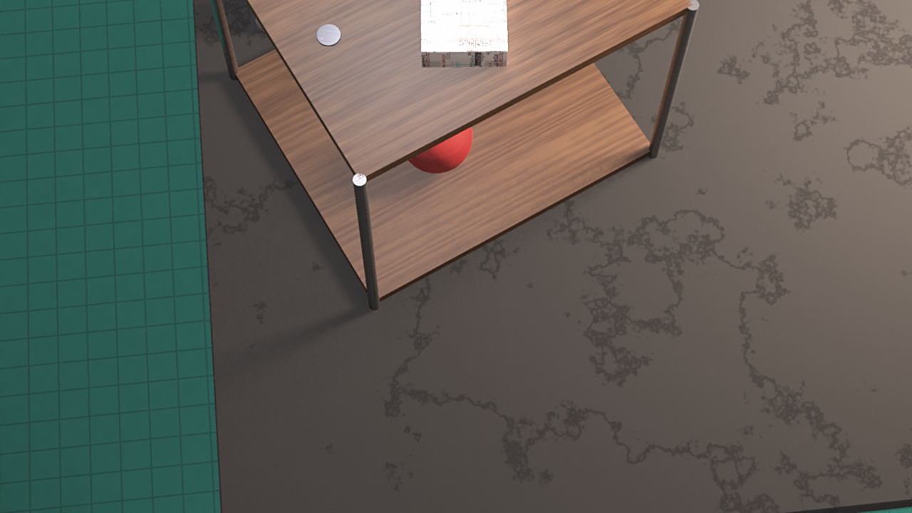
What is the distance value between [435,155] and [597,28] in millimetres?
283

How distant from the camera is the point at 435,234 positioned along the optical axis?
171.7 centimetres

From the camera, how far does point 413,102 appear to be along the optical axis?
144.2cm

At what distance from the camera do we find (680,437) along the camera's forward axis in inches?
64.85

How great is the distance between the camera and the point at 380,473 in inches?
64.24

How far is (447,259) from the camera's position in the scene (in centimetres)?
170.6

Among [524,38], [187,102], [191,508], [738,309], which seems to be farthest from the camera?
[187,102]

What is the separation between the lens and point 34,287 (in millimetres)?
2655

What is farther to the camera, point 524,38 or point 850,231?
point 850,231

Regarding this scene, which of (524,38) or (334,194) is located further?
(334,194)

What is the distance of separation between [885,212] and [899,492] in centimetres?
30.6

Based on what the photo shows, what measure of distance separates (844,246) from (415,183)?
0.460m

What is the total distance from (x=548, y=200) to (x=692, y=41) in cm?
26.1

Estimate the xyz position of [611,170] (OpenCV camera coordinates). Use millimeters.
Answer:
(167, -92, 1746)

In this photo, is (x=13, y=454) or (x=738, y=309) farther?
(x=13, y=454)

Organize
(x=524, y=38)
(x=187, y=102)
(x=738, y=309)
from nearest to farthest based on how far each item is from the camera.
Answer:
(x=524, y=38) < (x=738, y=309) < (x=187, y=102)

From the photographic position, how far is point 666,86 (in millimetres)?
1620

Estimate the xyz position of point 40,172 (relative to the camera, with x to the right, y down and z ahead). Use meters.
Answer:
(-0.697, -0.142, 2.734)

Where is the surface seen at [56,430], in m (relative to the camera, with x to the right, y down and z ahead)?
(-0.629, 0.274, 2.564)

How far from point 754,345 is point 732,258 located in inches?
3.85

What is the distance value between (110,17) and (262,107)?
1.173m

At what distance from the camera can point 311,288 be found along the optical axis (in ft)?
5.598

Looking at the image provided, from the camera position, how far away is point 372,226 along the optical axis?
67.73 inches
